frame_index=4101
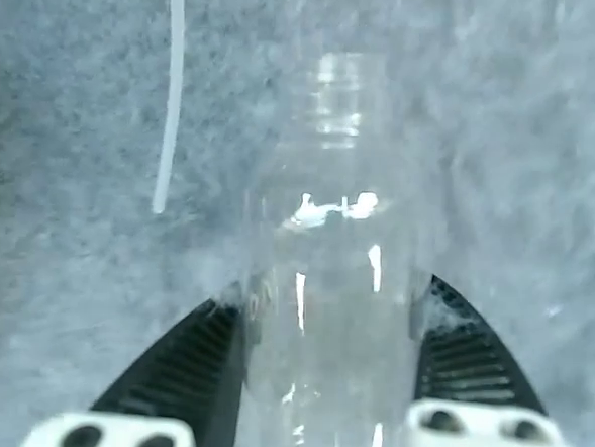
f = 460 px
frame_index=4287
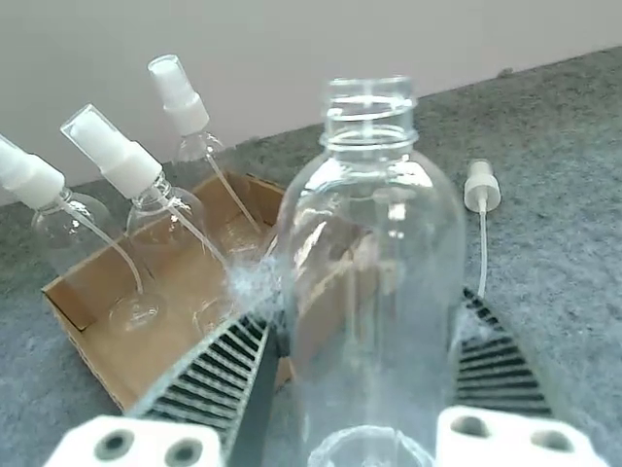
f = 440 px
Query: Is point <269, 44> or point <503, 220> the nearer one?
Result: Point <503, 220>
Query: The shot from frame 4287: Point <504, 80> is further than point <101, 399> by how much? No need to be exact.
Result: 18 cm
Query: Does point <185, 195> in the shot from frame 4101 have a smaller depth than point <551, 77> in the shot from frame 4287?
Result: Yes
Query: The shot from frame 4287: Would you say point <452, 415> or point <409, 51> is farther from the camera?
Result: Point <409, 51>
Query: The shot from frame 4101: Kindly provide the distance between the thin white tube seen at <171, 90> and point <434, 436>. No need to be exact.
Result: 11 cm
